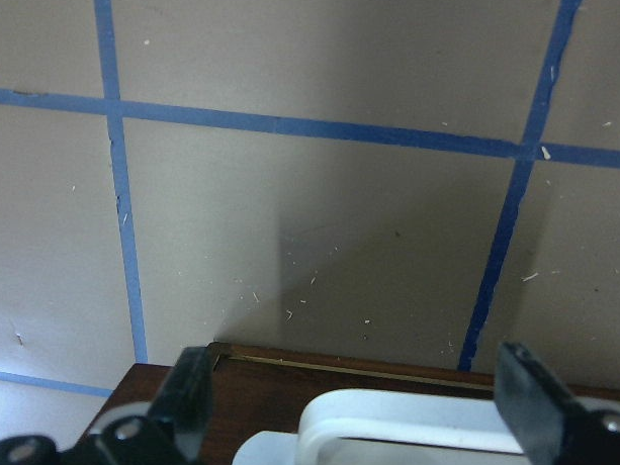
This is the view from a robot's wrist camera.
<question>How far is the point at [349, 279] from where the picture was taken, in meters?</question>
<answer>0.309 meters.</answer>
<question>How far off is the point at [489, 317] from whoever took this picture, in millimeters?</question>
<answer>306 millimeters.</answer>
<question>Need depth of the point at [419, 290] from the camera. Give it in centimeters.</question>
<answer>30.5 centimeters.</answer>
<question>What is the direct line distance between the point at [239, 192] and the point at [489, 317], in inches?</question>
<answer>7.1 inches.</answer>
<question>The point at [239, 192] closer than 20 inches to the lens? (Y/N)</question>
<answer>Y.</answer>
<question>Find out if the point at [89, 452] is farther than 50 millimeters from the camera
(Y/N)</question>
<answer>Y.</answer>
